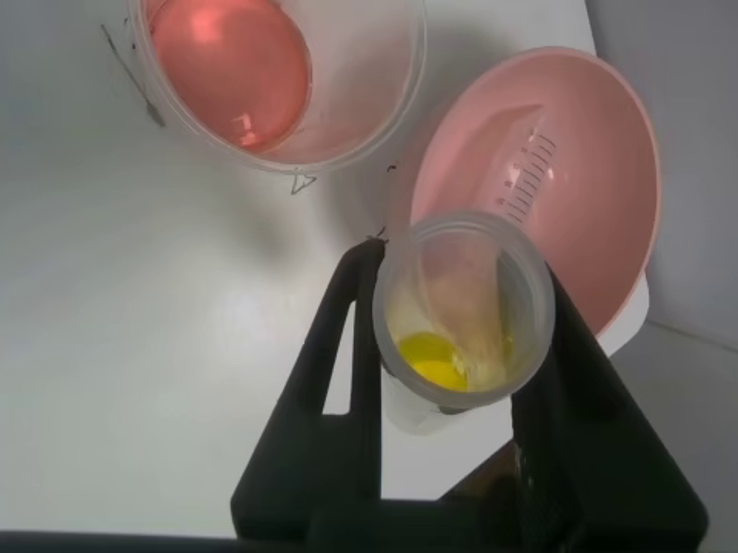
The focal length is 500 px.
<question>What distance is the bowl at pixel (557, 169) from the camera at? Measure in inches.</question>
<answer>It's 11.0 in away.</answer>
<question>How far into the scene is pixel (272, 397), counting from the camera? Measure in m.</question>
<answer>Looks like 0.270 m.</answer>
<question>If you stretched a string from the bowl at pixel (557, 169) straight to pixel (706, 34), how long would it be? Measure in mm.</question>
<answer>I get 99 mm.</answer>
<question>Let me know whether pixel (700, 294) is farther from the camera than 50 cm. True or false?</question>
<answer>False</answer>
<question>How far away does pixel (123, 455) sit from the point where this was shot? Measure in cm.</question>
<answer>24.5 cm or so.</answer>
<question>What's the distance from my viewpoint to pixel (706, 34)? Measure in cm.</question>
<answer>I'd estimate 24.7 cm.</answer>
